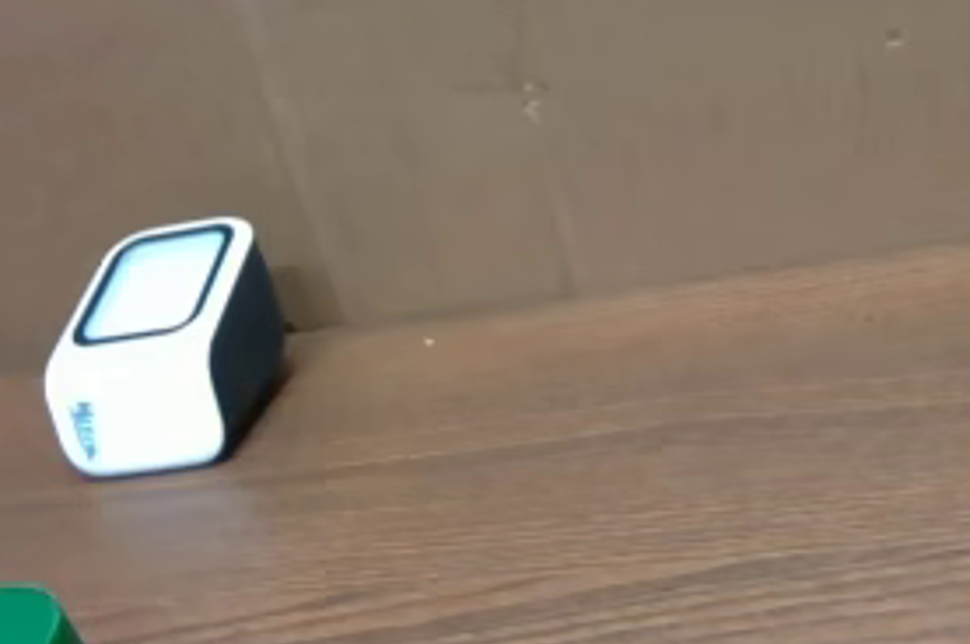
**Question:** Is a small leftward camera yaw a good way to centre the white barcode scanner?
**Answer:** Yes

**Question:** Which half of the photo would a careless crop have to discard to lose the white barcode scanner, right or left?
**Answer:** Left

